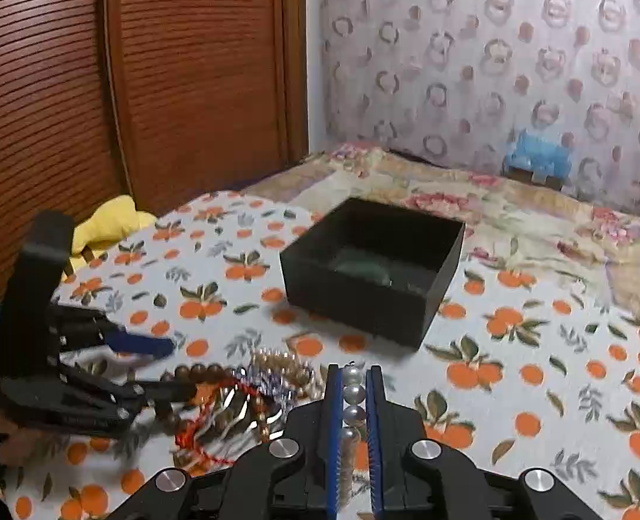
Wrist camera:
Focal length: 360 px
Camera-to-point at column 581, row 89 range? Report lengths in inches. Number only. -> 55.9
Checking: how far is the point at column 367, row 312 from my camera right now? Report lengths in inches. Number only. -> 11.1
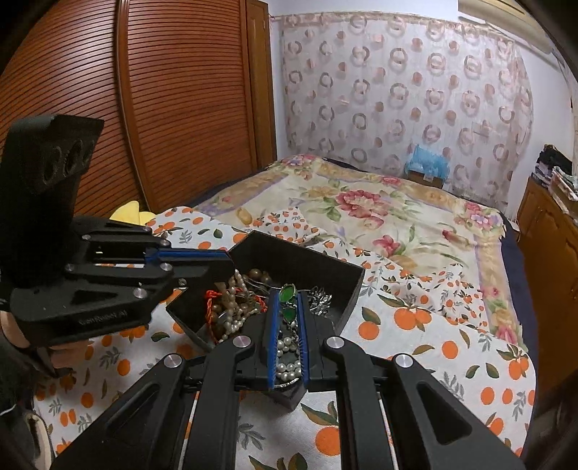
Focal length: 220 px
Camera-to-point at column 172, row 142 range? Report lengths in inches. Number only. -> 31.6
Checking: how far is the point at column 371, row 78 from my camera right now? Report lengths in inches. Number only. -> 53.5
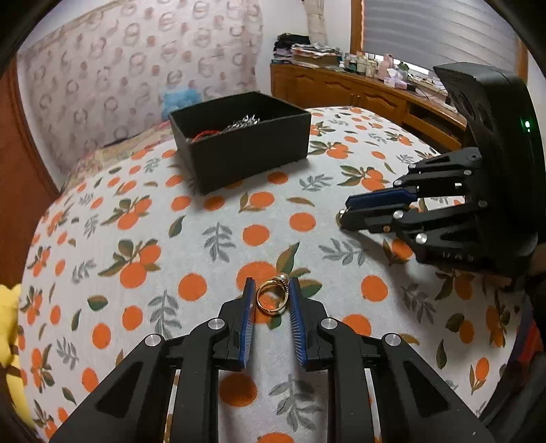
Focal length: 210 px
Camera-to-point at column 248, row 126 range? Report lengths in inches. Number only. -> 6.4
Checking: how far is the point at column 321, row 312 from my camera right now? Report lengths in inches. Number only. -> 3.4
